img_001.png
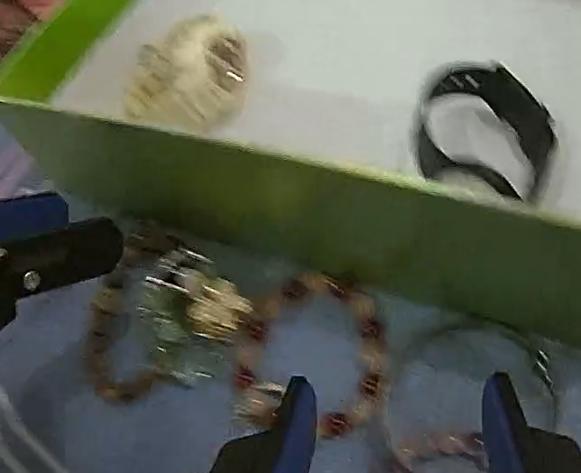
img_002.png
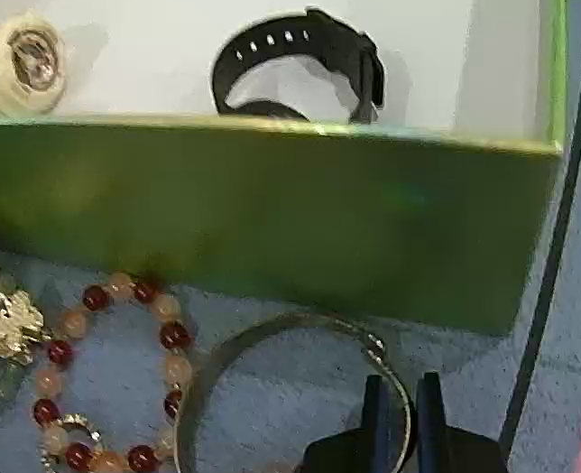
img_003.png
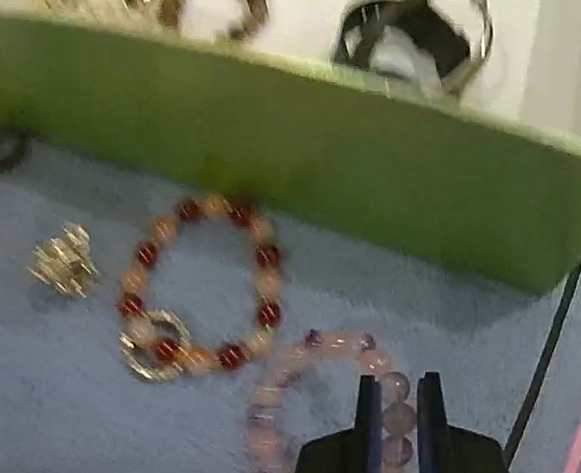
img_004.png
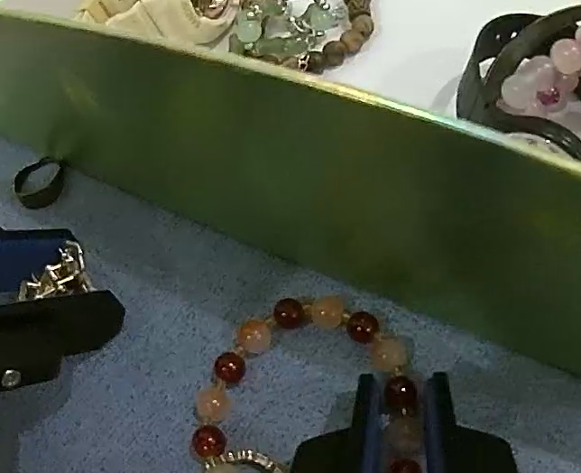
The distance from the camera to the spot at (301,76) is 8 cm.
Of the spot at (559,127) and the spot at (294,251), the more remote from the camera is the spot at (294,251).
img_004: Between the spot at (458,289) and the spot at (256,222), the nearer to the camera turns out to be the spot at (458,289).
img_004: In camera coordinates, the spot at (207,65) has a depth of 9 cm.
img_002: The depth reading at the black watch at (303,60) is 20 cm.
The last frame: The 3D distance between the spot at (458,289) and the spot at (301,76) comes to 6 cm.
